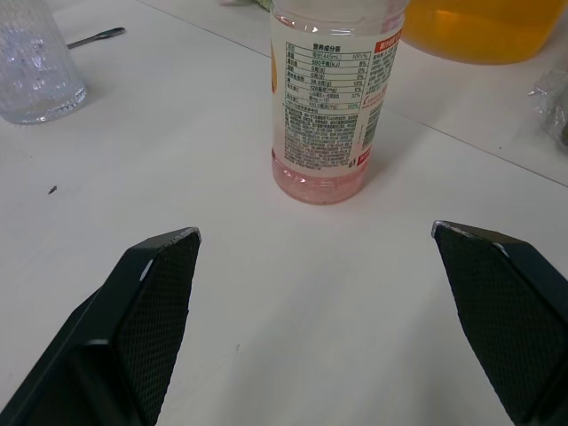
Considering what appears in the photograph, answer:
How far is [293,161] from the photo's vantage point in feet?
0.675

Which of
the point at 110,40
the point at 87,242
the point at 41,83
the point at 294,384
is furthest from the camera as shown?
the point at 110,40

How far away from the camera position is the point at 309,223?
207mm

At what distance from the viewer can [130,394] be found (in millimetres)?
61

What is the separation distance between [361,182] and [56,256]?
182 mm

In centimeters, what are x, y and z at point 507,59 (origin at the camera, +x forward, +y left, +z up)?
(34.4, -21.9, 14.8)

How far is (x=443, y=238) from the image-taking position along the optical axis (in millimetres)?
97

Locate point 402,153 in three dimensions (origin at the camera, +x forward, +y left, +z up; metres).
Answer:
(0.248, -0.083, 0.040)

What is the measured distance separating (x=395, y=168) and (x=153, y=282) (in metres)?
0.201

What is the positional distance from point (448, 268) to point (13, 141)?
0.970 feet

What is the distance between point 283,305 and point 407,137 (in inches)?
6.41

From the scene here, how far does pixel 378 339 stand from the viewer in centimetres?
16.0

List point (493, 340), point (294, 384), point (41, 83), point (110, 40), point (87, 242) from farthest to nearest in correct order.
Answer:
point (110, 40), point (41, 83), point (87, 242), point (294, 384), point (493, 340)

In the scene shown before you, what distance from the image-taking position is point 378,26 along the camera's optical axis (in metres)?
0.148

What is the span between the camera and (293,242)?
198 mm

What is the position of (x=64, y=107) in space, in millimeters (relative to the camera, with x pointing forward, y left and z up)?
(276, 178, 81)

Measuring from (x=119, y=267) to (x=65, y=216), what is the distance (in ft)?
0.548

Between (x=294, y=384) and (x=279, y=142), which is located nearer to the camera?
(x=294, y=384)

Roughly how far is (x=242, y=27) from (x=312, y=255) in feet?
0.971

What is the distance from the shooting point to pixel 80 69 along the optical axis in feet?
1.042

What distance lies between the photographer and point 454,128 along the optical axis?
0.882 ft

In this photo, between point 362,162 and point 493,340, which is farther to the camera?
point 362,162
